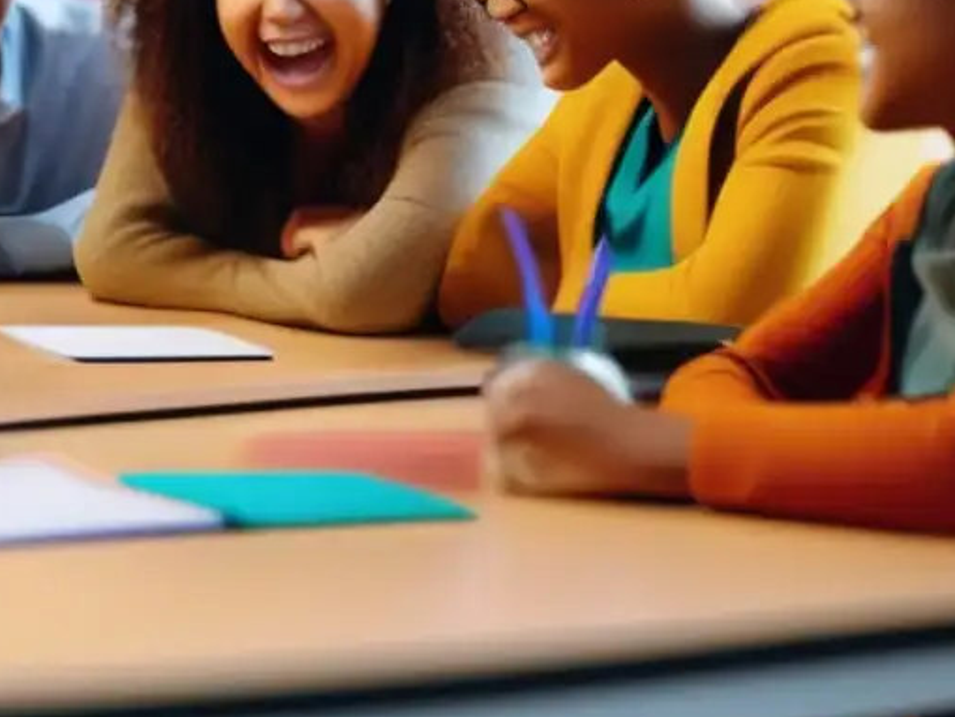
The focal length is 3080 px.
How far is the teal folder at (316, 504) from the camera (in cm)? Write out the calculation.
Endpoints: (120, 478), (471, 517)
Physical size: about 23.9 cm
Size in the image = sqrt((471 - 120)^2 + (517 - 478)^2) = 353 px
Depth = focal length * physical size / size in the image = 3080 * 23.9 / 353 = 208.5 cm
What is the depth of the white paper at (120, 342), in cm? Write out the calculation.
Endpoints: (20, 344), (259, 344)
Physical size: about 22.6 cm
Size in the image = 259 - 20 = 239 px
Depth = focal length * physical size / size in the image = 3080 * 22.6 / 239 = 291.2 cm
